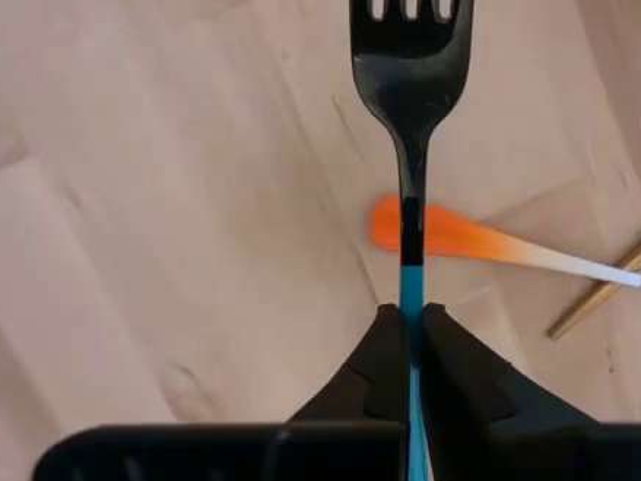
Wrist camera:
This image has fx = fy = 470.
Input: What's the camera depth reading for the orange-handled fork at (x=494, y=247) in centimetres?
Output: 17.6
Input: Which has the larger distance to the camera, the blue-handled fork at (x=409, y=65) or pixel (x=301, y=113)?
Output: pixel (x=301, y=113)
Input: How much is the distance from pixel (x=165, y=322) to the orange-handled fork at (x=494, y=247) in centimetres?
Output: 12.8
